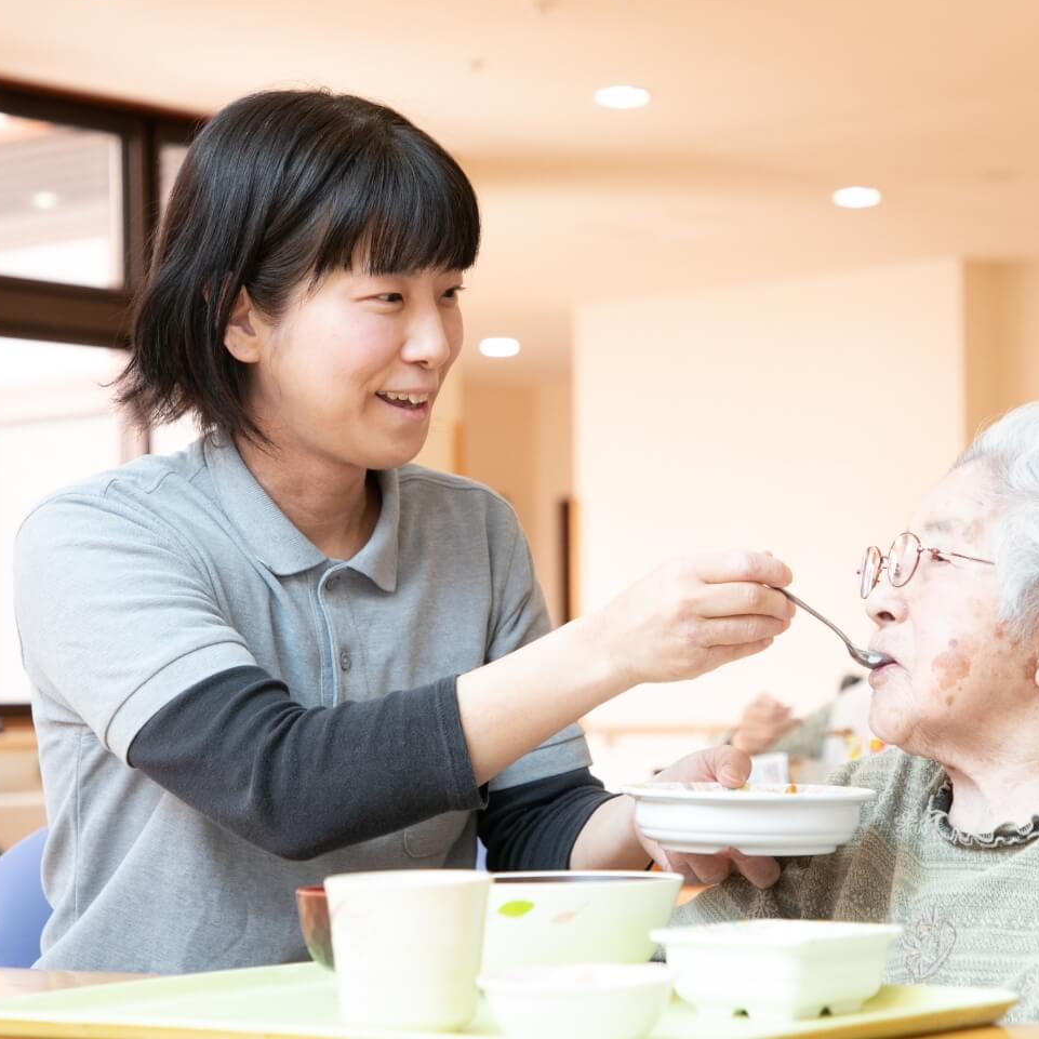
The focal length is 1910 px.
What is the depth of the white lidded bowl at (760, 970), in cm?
95.0
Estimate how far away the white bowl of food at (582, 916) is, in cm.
104.3
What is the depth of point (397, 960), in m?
0.925
